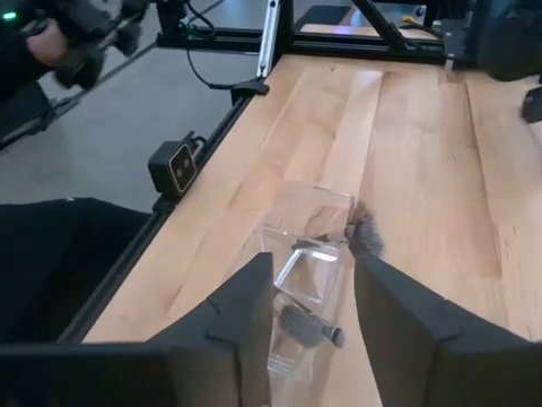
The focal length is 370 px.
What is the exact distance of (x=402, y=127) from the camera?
1.669 ft

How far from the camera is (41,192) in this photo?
70.47 inches

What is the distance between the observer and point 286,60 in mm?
703

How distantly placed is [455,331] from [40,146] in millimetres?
2457

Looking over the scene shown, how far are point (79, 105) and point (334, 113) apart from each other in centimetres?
236.7

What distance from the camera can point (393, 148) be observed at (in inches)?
18.58

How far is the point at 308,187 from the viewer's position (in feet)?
1.405

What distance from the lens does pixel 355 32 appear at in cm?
73.8

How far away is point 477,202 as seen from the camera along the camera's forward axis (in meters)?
0.391

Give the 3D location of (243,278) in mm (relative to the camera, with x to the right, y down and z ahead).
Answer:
(-6, 17, 84)

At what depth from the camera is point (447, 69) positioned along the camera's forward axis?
629mm

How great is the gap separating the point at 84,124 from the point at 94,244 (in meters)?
1.942

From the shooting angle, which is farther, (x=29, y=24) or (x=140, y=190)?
(x=140, y=190)

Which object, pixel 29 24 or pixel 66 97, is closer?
pixel 29 24

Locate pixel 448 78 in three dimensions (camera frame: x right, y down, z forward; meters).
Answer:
(0.302, -0.212, 0.611)

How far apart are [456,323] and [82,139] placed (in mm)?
2363

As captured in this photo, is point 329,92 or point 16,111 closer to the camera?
point 329,92
